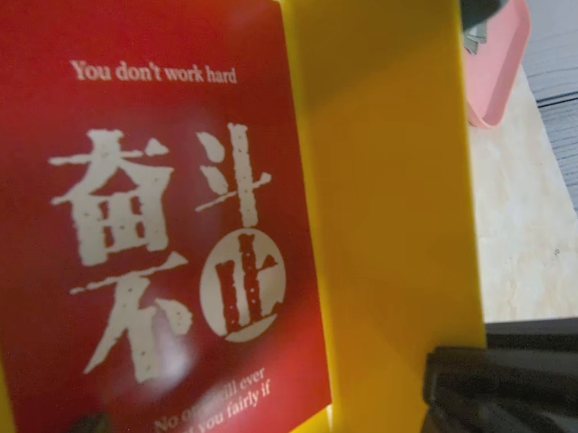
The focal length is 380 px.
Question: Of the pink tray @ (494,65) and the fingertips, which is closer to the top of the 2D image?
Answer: the pink tray @ (494,65)

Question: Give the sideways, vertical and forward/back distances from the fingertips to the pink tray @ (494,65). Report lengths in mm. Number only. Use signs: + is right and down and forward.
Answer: 252, -35, 360

